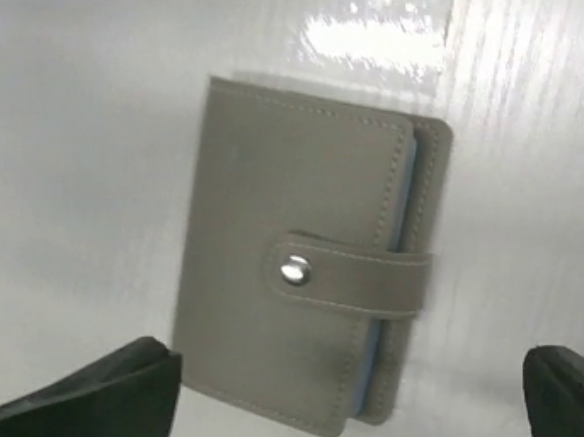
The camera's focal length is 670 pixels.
distance from camera to the grey wallet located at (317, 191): 21 centimetres
the grey wallet lateral offset relative to the gripper: Left by 1 centimetre
